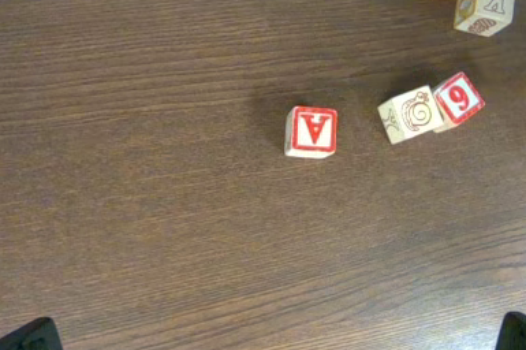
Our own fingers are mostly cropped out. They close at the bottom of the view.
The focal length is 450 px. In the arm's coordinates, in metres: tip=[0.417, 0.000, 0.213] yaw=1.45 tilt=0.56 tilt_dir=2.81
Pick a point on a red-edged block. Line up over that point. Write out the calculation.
Red-edged block: at (313, 122)
Where the gripper would land: (240, 260)
Error right in the picture ≈ 0.046 m
Error up in the picture ≈ 0.093 m
Picture right, in the arm's axes = (cos(yaw), sin(yaw)) = (cos(1.45), sin(1.45)) = (0.121, 0.993)
Picture up, in the arm's axes = (-sin(yaw), cos(yaw)) = (-0.993, 0.121)
Move = error right × picture right + error up × picture up = 0.046 × (0.121, 0.993) + 0.093 × (-0.993, 0.121) = (-0.087, 0.057) m
Goal = tip + move = (0.417, 0.000) + (-0.087, 0.057) = (0.330, 0.057) m
Length of the move = √((-0.087)² + 0.057²) = 0.104 m
Lined up already (within 0.02 m)? 0.104 ≥ 0.02, so no
